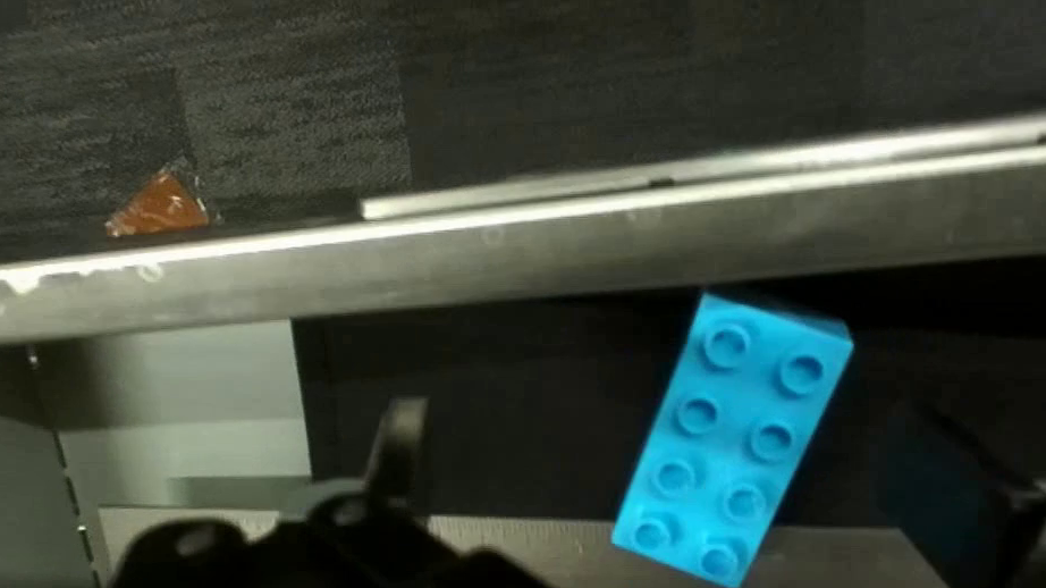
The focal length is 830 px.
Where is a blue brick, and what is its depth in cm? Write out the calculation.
Position in the image: (760, 362)
Opposite edges: (681, 569), (781, 312)
Apparent size = sqrt((781 - 681)^2 + (569 - 312)^2) = 276 px
Actual size ≈ 6.5 cm
Distance = focal length * actual size / apparent size = 830 * 6.5 / 276 = 19.5 cm
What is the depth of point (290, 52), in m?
1.113
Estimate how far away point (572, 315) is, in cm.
22.0
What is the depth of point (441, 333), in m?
0.230
